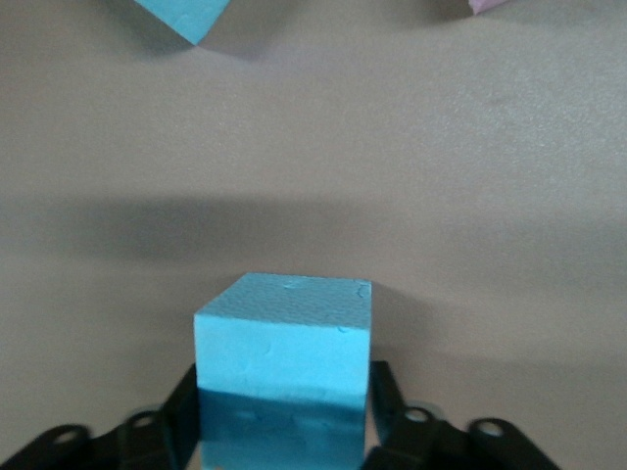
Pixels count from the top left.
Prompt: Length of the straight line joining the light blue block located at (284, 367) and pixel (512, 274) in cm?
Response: ~10.8cm

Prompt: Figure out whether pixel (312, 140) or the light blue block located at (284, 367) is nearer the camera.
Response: Should be the light blue block located at (284, 367).

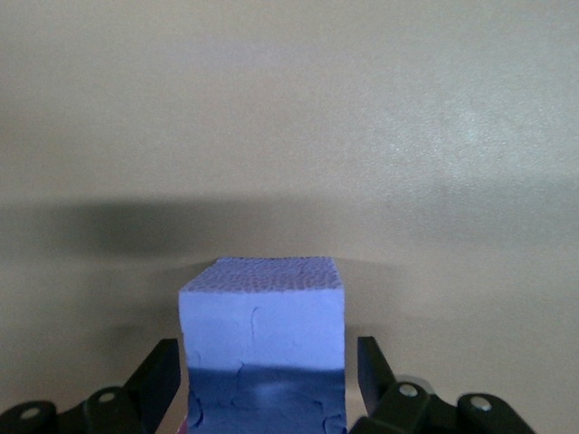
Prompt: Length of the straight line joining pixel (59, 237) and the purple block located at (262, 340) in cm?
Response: ~13.4cm

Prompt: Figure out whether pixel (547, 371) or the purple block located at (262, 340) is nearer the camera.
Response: Should be the purple block located at (262, 340).

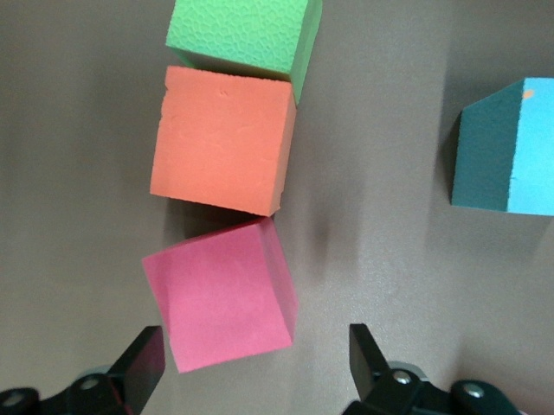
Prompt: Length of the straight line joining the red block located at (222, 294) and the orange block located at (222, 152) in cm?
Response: ~6.5cm

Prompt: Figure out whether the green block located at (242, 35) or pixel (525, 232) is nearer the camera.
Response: Should be the green block located at (242, 35).

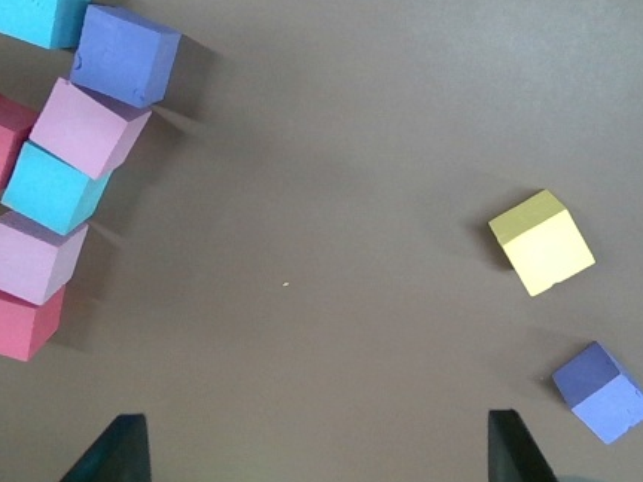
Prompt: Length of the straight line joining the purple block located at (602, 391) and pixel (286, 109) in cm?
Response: ~39.3cm

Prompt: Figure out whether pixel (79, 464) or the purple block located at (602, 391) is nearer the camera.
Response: Should be pixel (79, 464).

